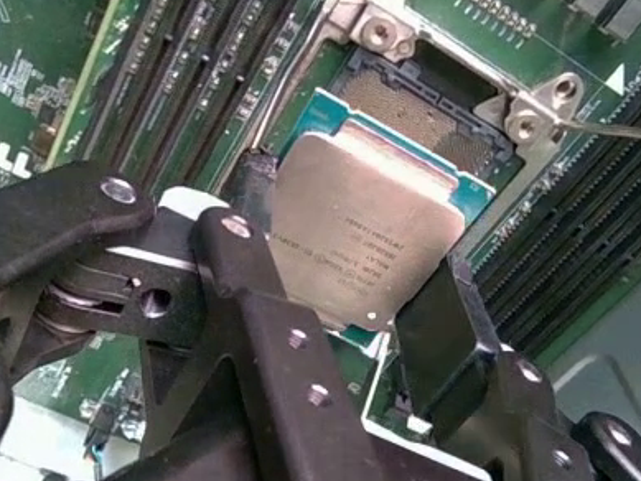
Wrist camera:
[request] Would you say the surface at 636,463 is behind the surface at 182,463, depth-wise, from the camera's view?
Options: Yes | No
[reply] Yes
[request] For the log: distance between the surface at 636,463 and the surface at 472,149?
Options: 76.3 cm | 9.8 cm | 19.4 cm | 38.5 cm
[reply] 9.8 cm
[request] How far is the surface at 442,14 from where the picture was taken?
Options: 24.2 cm | 16.6 cm | 11.5 cm
[reply] 16.6 cm
[request] Say the depth of the surface at 472,149.
Options: 18.2 cm | 35.2 cm | 132.1 cm | 68.2 cm
[reply] 18.2 cm
[request] depth from camera for the surface at 149,331
Options: 5.3 cm | 10.6 cm | 3.7 cm | 7.5 cm
[reply] 10.6 cm
[request] If I'm looking through this camera, how far away is the surface at 488,50?
Options: 2.1 cm | 17.1 cm | 4.2 cm | 8.4 cm
[reply] 17.1 cm
[request] how about the surface at 424,356, is it farther than 20 cm from the camera
Options: No | Yes
[reply] No
[request] How far would I have to move to get from the surface at 442,14 to the surface at 149,331 in a straight line?
Options: 16.8 cm | 11.0 cm | 25.7 cm
[reply] 11.0 cm
